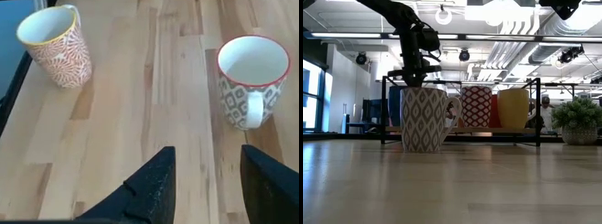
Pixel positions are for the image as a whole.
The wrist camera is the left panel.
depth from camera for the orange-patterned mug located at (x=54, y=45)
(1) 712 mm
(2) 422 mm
2
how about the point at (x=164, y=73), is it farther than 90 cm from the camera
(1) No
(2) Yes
1
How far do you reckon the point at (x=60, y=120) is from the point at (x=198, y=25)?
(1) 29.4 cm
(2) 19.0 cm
1
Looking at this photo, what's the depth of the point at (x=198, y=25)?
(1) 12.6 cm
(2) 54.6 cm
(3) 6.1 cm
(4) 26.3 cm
2
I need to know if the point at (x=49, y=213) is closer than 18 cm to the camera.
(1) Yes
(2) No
2
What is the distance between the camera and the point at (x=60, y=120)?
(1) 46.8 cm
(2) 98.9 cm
1
